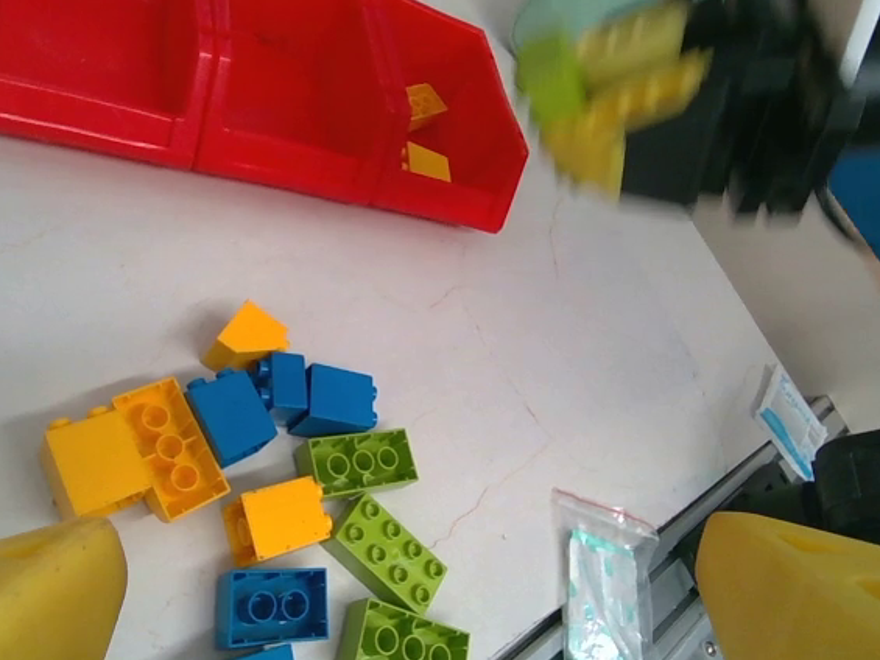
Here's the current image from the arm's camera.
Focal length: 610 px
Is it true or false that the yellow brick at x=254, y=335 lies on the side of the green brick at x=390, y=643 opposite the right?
True

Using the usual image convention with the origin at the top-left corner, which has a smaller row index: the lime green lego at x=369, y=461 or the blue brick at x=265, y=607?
The lime green lego

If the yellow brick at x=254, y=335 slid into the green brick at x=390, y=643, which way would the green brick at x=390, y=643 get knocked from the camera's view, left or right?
Right

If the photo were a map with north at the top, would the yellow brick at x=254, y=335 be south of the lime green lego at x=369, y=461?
No

